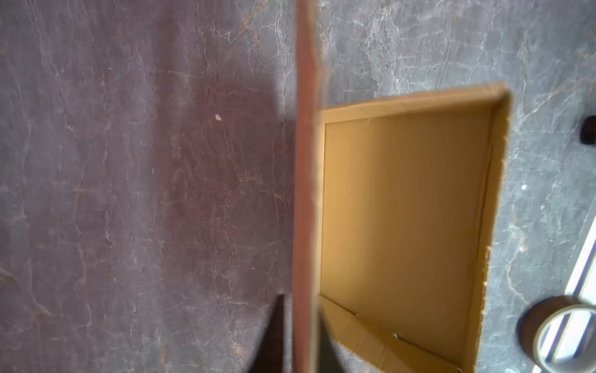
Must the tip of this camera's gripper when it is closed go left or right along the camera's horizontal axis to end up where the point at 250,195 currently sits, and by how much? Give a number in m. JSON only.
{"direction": "left", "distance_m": 0.052}

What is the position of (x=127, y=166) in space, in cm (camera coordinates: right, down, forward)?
(-19.8, -2.1, 24.7)

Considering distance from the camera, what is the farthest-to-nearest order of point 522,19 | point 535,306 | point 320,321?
1. point 535,306
2. point 522,19
3. point 320,321

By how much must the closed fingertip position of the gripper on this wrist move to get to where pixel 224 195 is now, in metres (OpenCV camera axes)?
(-0.083, -0.039, 0.153)

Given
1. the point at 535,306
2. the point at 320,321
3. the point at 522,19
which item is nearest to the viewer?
the point at 320,321

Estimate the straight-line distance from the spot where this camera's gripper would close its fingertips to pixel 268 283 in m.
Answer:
0.18

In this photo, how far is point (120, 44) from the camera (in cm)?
22.9

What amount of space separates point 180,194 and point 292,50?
0.649ft

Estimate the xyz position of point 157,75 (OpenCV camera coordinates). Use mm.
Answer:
(-153, -113, 232)

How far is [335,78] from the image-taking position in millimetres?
225

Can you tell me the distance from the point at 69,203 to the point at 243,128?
0.23 meters

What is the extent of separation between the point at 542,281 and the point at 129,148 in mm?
503

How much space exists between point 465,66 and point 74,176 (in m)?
0.46

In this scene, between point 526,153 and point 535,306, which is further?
point 535,306

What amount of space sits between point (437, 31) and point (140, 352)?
0.51 meters

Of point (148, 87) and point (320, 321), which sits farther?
point (148, 87)

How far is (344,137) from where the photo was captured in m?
0.22

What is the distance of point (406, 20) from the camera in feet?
0.70

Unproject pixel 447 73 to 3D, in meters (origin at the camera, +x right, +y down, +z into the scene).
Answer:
(0.159, -0.109, 0.220)

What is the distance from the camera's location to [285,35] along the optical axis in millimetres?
221

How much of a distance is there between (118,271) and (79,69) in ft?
0.74

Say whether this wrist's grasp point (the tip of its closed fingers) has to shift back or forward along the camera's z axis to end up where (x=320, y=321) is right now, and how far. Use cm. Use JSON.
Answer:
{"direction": "back", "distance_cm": 1.9}

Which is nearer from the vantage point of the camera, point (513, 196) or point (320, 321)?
point (320, 321)

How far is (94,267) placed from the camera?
10.49 inches

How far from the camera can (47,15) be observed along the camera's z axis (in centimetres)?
22.8

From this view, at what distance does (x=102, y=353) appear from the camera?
28.3 cm

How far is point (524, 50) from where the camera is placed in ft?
0.70
